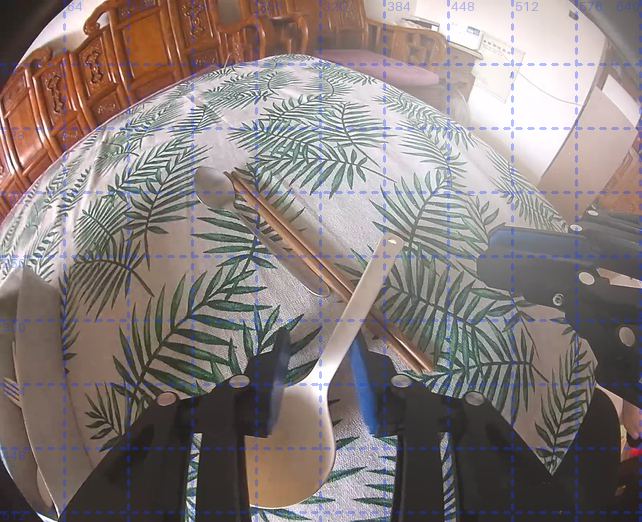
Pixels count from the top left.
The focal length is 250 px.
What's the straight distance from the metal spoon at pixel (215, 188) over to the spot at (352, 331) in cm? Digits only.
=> 14.7
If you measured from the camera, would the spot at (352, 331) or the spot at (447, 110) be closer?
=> spot at (352, 331)
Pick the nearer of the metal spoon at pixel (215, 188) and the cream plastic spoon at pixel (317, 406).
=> cream plastic spoon
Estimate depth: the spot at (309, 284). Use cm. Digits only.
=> 14.4
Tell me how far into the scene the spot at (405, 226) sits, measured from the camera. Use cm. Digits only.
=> 16.9
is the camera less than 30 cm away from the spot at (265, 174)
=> yes
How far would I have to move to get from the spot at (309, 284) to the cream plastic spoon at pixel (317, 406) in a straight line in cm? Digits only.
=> 6.9
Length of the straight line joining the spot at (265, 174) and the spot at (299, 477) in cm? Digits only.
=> 20.7
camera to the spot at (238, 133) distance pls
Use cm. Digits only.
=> 22.8
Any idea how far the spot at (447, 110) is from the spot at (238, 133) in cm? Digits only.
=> 150.5
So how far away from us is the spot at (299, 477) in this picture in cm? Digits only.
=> 7.9
